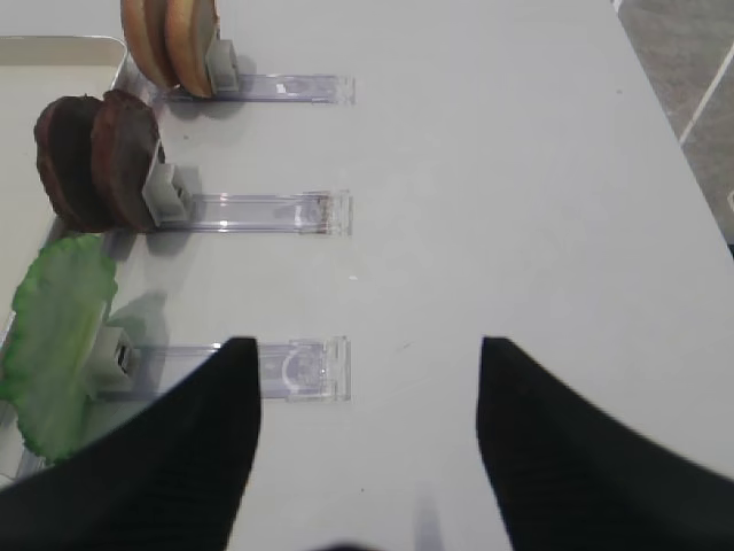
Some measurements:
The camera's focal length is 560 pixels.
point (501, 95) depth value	503 mm.
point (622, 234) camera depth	410 mm.
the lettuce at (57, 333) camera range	275 mm.
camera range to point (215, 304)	371 mm.
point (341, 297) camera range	375 mm.
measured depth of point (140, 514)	61 mm.
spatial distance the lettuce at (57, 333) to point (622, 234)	366 mm.
